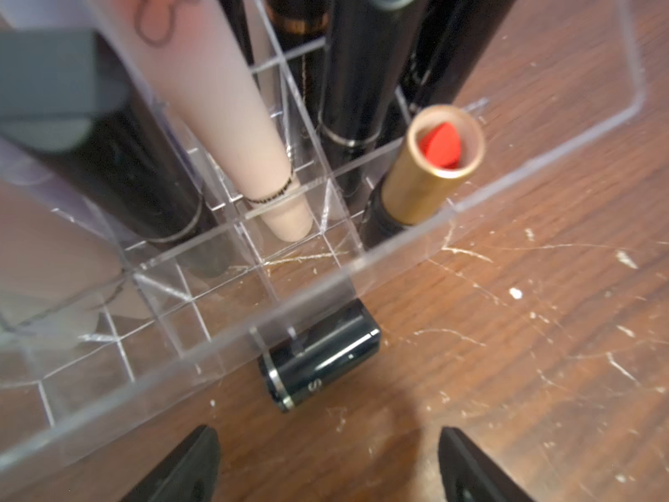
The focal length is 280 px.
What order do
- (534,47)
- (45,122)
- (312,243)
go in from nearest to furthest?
(45,122)
(312,243)
(534,47)

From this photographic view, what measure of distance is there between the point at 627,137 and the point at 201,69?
20.6cm

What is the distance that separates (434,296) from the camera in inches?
4.76

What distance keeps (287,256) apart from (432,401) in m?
0.08

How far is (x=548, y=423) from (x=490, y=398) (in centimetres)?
2.5

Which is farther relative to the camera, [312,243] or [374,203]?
[312,243]

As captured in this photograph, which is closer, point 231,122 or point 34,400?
point 231,122

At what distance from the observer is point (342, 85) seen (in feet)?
0.24

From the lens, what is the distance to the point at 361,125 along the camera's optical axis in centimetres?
8.1

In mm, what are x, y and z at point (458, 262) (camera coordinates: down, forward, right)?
(5, 127, 55)

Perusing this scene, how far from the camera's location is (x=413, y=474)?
0.327 ft

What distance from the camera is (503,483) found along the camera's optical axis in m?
0.07

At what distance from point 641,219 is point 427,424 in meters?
0.14

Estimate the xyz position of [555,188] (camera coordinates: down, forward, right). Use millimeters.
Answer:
(-28, 144, 107)

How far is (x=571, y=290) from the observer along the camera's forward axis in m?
0.13

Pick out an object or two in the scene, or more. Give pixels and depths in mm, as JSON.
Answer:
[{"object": "gold-cased lipstick", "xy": [423, 183], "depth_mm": 69}, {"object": "short black tube", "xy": [320, 354], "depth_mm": 94}, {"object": "beige-pink tube", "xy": [227, 130], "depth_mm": 69}]

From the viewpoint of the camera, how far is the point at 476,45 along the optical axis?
78 millimetres

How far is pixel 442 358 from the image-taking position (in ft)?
0.37
